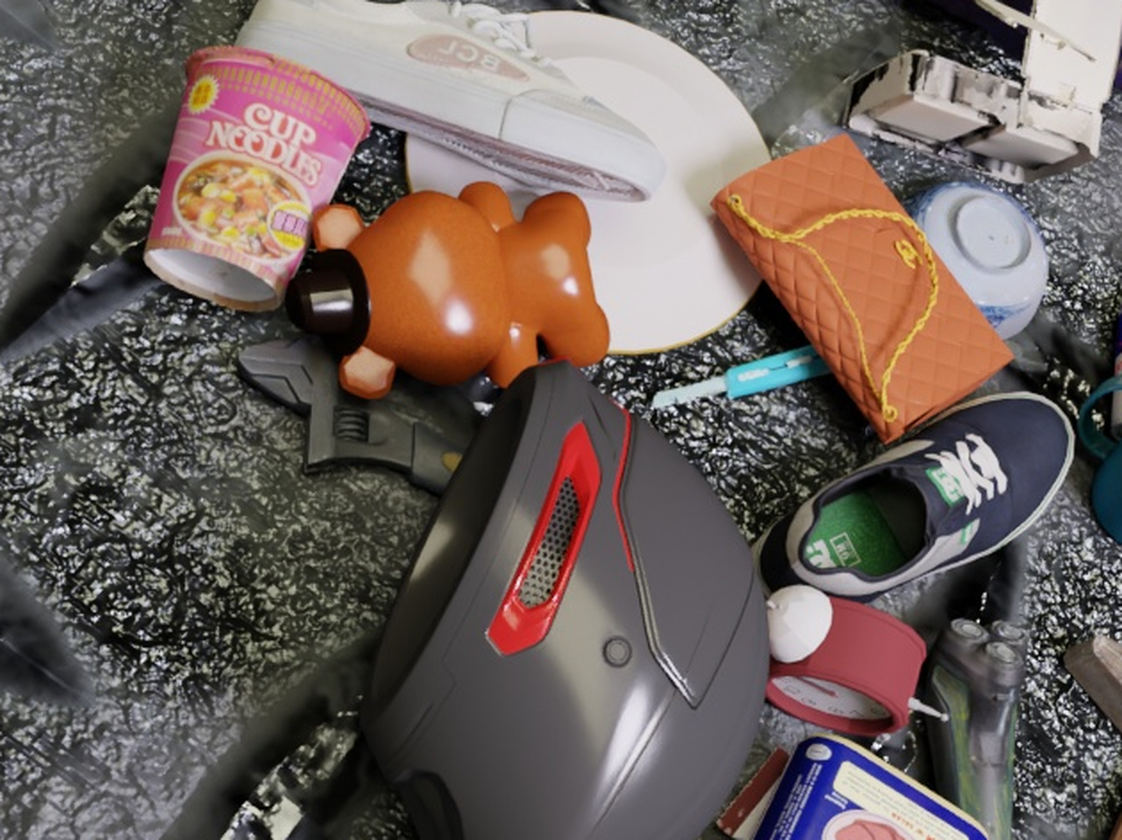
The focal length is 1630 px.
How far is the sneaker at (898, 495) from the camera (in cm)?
92.5
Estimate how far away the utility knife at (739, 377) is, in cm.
94.9
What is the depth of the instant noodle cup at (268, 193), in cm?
83.6
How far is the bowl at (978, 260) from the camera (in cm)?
102.8
